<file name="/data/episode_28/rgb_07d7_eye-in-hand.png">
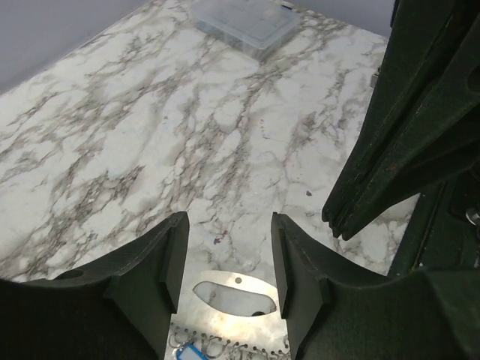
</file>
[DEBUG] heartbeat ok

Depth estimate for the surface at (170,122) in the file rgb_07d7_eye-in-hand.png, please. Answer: 50.7 cm
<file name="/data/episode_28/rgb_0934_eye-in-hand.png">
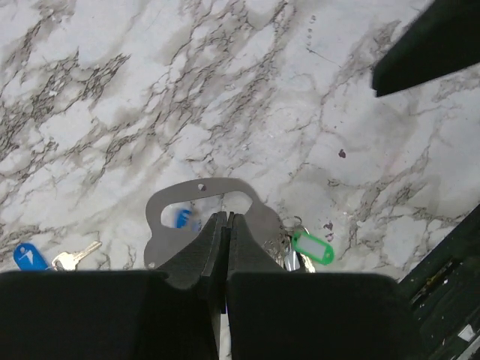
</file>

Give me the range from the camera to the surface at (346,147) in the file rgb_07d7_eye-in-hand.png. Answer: 48.4 cm
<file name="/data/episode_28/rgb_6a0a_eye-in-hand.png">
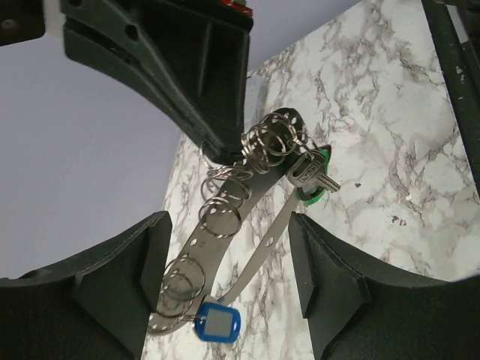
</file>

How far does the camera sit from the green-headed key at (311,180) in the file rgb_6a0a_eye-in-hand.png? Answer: 17.5 cm
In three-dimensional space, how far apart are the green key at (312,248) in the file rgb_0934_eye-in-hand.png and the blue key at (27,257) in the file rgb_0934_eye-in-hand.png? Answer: 29.2 cm
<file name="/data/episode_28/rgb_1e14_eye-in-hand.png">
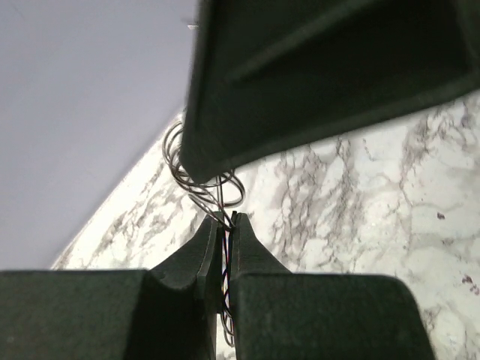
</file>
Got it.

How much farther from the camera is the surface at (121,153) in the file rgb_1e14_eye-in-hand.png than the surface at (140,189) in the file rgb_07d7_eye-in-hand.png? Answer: 20.4 cm
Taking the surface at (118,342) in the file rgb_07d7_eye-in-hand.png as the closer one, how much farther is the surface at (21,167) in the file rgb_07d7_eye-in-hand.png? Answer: 38.7 cm
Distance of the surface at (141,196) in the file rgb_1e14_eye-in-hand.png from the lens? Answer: 59.9 cm
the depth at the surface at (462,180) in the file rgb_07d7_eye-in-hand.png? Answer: 44.8 cm
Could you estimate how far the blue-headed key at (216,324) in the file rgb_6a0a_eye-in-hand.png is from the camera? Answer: 14.3 cm
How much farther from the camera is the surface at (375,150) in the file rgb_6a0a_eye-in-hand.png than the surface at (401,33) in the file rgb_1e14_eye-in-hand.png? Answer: 39.4 cm
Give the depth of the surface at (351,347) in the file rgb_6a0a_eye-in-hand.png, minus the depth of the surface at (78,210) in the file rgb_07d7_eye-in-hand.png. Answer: -34.7 cm
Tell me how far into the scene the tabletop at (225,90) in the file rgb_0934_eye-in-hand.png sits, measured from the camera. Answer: 32.0 cm
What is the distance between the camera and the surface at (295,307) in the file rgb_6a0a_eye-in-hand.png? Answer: 43.1 cm
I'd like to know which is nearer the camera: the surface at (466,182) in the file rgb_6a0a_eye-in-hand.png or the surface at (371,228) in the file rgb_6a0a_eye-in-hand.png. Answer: the surface at (466,182) in the file rgb_6a0a_eye-in-hand.png
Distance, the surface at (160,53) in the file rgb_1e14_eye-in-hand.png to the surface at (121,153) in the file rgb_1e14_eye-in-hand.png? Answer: 23.3 cm
